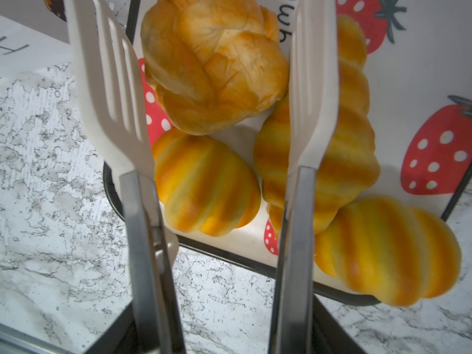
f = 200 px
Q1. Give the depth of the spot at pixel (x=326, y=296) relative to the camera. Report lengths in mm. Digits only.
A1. 178

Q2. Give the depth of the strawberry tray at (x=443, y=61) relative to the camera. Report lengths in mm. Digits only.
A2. 146

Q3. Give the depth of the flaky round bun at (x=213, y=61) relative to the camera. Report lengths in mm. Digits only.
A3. 113

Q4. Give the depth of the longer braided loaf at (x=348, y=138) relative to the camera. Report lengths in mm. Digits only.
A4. 115

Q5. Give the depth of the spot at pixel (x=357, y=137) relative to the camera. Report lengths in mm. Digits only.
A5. 116

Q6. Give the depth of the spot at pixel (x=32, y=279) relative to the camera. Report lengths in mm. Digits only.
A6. 204

